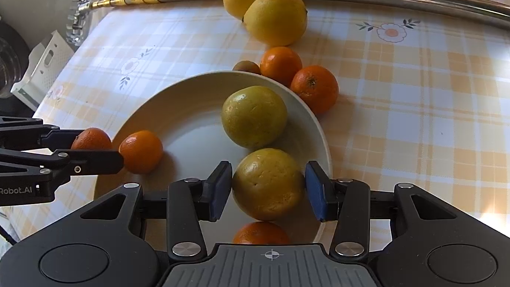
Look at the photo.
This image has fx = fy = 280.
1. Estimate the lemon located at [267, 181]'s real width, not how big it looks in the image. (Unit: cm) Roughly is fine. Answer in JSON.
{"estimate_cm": 4}
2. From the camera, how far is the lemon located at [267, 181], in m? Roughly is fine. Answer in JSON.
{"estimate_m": 0.13}
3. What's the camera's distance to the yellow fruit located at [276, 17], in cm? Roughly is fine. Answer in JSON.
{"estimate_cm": 25}
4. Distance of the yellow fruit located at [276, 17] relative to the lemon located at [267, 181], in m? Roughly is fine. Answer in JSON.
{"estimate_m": 0.16}
